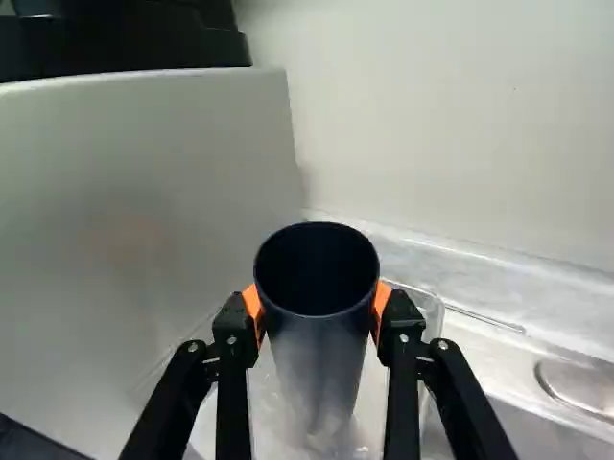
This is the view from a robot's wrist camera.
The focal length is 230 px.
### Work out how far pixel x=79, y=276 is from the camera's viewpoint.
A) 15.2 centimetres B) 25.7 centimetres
A)

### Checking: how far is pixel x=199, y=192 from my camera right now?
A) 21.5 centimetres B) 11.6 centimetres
A)

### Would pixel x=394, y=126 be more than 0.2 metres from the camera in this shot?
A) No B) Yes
B)

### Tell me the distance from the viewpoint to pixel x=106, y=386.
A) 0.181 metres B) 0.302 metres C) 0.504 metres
A)

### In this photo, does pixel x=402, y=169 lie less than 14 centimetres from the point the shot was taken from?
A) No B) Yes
A)

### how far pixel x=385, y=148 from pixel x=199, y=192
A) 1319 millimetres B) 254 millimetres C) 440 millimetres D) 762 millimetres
B)

